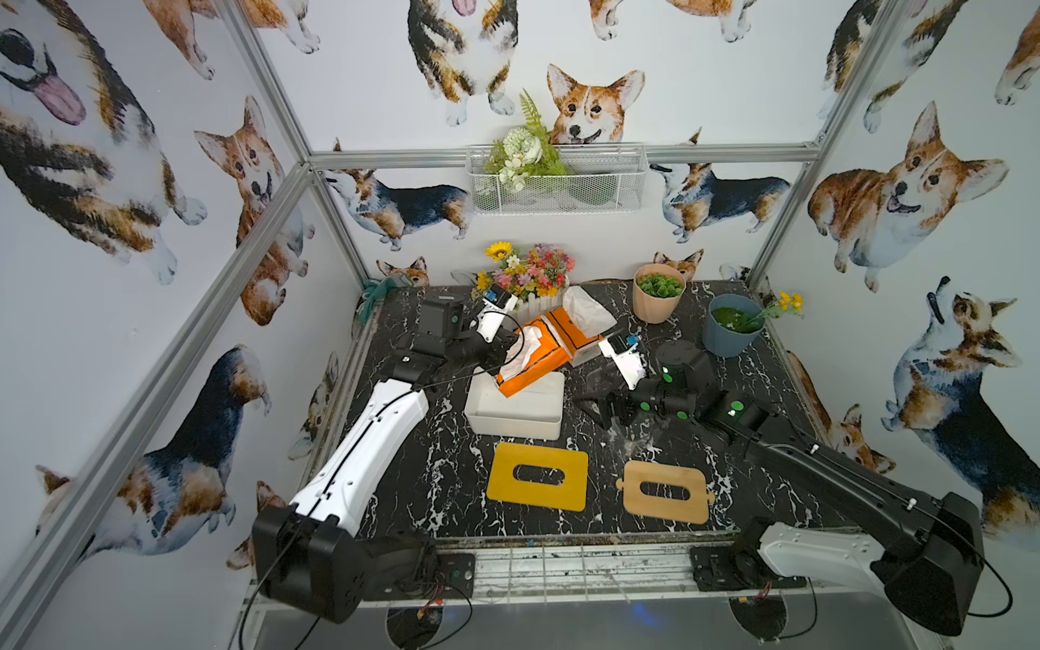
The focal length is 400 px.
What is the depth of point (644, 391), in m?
0.632
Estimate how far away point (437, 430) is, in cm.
94.5
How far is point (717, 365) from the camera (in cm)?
105.8
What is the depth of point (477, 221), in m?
1.120
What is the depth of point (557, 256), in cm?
106.8
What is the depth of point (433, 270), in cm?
123.3
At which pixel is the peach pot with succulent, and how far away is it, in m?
(657, 290), 1.039 m
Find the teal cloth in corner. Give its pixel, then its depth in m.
(373, 289), 1.208 m
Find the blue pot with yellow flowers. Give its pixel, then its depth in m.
(730, 324), 1.049 m
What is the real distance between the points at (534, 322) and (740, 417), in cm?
40.7
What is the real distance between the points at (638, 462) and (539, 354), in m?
0.350
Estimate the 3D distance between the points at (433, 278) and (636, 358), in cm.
81.4
